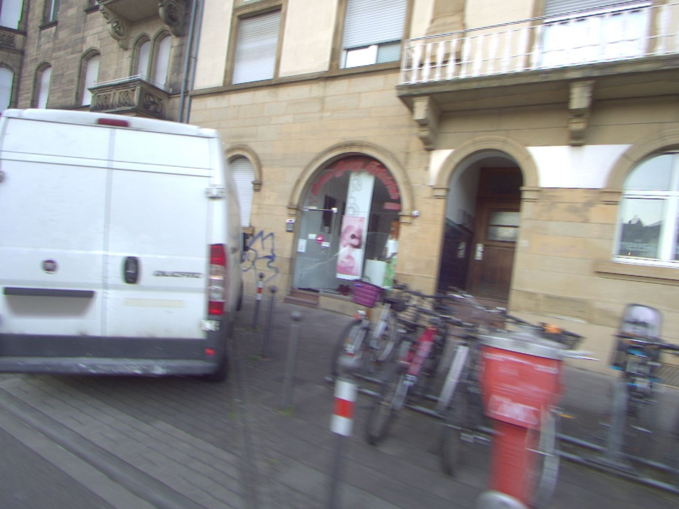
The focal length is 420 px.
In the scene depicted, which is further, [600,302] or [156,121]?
[600,302]

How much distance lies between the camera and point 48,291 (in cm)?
331

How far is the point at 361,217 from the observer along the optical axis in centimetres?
969

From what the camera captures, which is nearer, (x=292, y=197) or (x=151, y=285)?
(x=151, y=285)

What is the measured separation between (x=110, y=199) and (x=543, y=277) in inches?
269

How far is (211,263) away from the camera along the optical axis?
11.8 ft

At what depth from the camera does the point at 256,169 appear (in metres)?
10.9

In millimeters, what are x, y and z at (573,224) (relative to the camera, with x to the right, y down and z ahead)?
(3941, -487, 7299)

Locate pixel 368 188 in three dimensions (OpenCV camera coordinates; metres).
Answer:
(0.64, -1.45, 9.67)

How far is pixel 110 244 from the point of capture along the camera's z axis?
3.43 m

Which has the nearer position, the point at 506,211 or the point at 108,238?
the point at 108,238

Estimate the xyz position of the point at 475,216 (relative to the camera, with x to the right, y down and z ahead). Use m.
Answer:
(3.41, -0.93, 10.78)

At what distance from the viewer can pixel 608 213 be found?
23.3ft

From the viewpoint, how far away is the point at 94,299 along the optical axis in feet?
11.1

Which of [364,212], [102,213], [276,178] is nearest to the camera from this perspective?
[102,213]

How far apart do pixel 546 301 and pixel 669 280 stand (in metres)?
1.68

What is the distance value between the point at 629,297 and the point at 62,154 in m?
7.83

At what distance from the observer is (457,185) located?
913 cm

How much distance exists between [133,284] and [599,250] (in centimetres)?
703

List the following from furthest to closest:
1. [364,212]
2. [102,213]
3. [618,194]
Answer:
[364,212] → [618,194] → [102,213]

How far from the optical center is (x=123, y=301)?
11.3 feet

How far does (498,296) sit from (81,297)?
30.4 ft

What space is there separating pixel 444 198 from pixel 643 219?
20.1 feet
